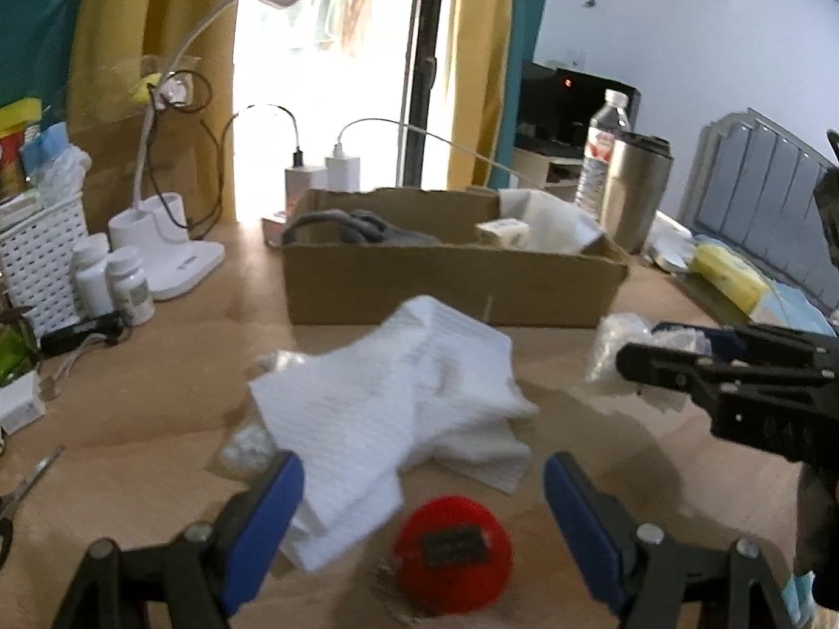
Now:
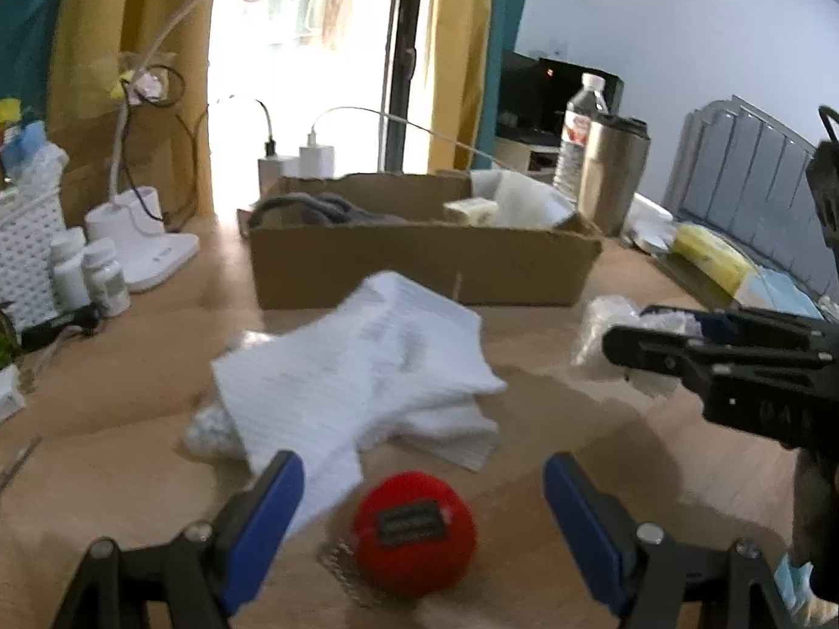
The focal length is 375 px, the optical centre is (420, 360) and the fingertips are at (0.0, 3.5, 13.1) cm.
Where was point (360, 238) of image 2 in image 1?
[396, 258]
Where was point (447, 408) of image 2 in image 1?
[482, 432]
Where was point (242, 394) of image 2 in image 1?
[284, 416]
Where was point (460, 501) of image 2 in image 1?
[498, 524]
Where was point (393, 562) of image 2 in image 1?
[436, 584]
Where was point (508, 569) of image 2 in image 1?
[540, 588]
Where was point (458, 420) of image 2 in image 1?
[493, 444]
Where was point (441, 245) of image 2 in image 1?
[475, 267]
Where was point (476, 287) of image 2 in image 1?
[506, 308]
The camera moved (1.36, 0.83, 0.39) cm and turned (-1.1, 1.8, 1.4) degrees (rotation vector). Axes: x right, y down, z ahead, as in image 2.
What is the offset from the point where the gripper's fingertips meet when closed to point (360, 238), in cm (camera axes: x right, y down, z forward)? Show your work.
In image 1: (396, 258)
Lens distortion: too large to triangulate
Depth ≈ 22.3 cm
Right of the camera ≈ -3.7 cm
Down from the camera ≈ -7.6 cm
From the fingertips = (right, down, depth) - fingertips = (-3.7, -7.6, 22.3) - (0.0, 3.5, 13.1) = (-3.7, -11.1, 9.2) cm
Would closing now pinch that exact spot? no
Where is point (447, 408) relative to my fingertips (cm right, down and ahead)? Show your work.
In image 1: (482, 432)
Lens distortion: too large to triangulate
Depth ≈ 18.9 cm
Right of the camera = (x - centre x) · depth / focal length = (447 - 420) · 18.9 / 375 = 1.4 cm
Down from the camera = (y - centre y) · depth / focal length = (408 - 360) · 18.9 / 375 = 2.4 cm
From the fingertips = (right, down, depth) - fingertips = (1.4, 2.4, 18.9) - (0.0, 3.5, 13.1) = (1.4, -1.1, 5.8) cm
Would closing now pinch that exact spot? no
